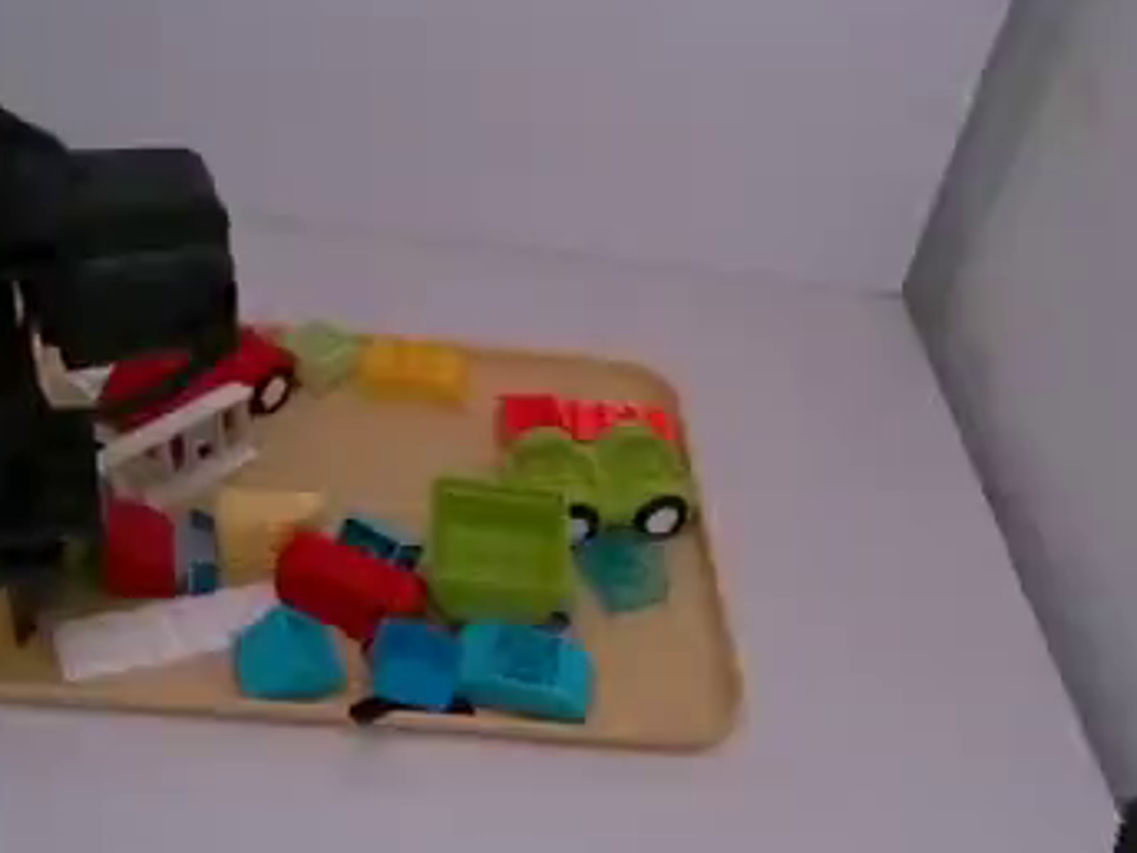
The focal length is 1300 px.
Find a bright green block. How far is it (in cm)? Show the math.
Position in the image: (497, 547)
Endpoints: (424, 550), (570, 550)
Size in the image = 570 - 424 = 146 px
Physical size: about 6.6 cm
Distance from the camera = focal length * physical size / size in the image = 1300 * 6.6 / 146 = 58.8 cm
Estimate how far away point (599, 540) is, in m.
0.639
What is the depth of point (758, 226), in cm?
85.3
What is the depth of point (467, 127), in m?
0.811
